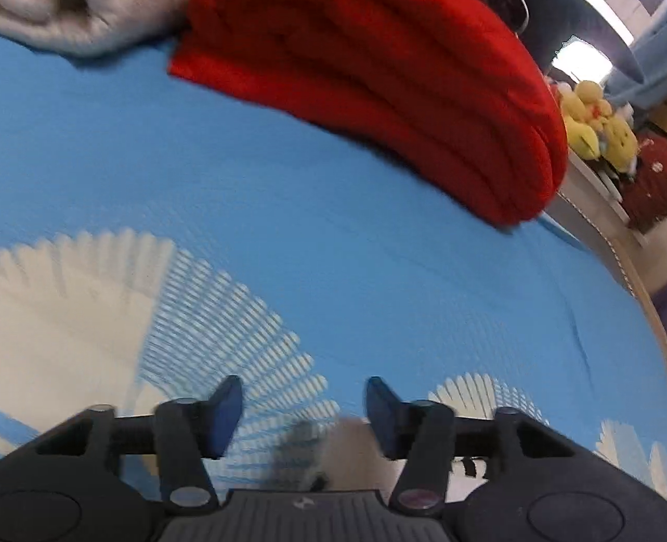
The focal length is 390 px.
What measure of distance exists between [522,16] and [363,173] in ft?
1.23

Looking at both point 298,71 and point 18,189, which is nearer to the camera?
point 18,189

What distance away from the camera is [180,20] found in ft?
1.25

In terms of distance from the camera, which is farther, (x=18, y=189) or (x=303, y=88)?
(x=303, y=88)

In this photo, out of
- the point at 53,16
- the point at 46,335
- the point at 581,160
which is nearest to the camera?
the point at 46,335

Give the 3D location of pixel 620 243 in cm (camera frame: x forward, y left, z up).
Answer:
(115.2, -106.9, 11.6)

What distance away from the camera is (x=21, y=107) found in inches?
9.35

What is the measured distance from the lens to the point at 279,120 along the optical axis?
0.42m

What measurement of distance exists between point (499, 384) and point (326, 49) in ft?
1.31

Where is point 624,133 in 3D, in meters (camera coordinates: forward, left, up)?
(0.968, -0.976, 0.468)

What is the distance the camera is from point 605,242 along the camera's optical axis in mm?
1118

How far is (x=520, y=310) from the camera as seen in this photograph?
46.0 cm

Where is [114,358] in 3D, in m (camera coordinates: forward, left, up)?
(0.180, 0.116, -0.046)

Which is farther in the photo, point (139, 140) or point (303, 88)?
point (303, 88)

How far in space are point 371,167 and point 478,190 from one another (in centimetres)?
18.0

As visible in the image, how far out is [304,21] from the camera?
0.36 meters

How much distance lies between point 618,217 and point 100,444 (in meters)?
1.50

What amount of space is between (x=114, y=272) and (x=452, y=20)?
0.40m

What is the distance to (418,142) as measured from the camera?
48.7 centimetres

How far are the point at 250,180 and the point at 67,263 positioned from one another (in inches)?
6.98

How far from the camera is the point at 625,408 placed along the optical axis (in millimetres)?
484

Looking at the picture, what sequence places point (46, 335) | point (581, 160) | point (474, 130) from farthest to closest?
point (581, 160)
point (474, 130)
point (46, 335)

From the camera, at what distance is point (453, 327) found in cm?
36.1
